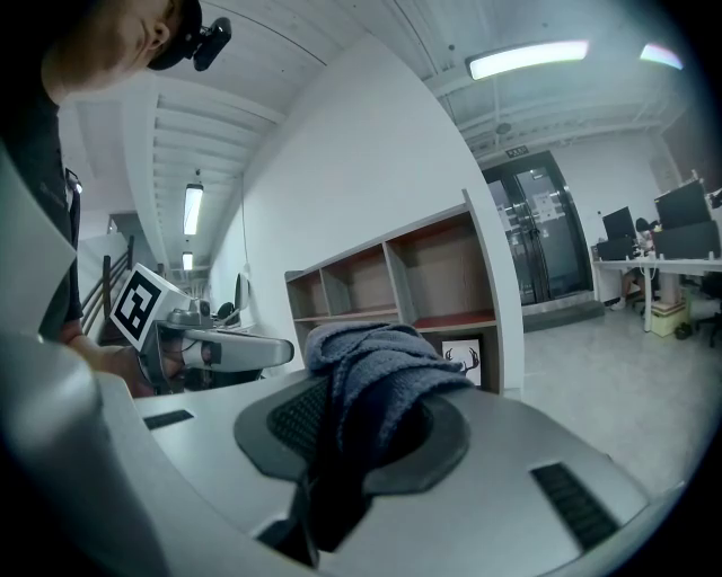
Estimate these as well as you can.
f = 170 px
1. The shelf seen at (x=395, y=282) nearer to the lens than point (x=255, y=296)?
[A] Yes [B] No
A
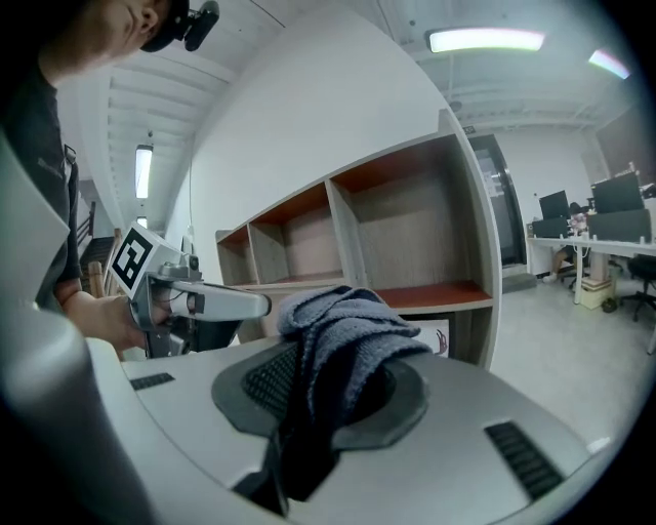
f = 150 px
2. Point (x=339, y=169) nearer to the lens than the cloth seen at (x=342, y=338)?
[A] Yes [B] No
B
